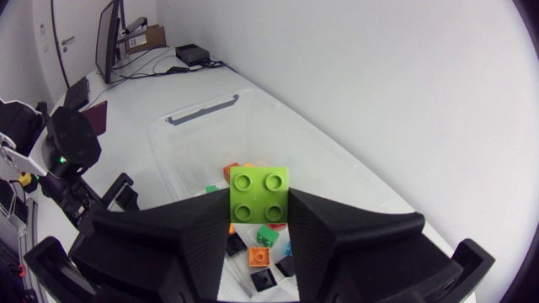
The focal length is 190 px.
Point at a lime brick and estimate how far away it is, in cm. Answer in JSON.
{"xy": [258, 195], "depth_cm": 9.7}
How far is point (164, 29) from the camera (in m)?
1.627
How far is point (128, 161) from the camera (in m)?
0.396
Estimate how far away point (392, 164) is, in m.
0.391
